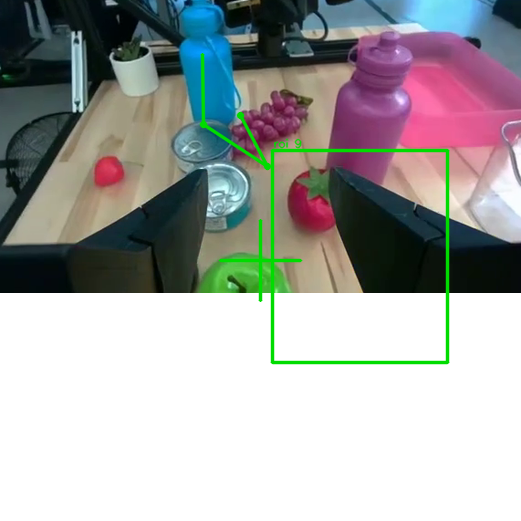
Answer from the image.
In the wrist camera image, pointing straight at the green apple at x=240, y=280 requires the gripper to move down.
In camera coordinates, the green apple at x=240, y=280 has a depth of 229 mm.
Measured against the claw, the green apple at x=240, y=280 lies left.
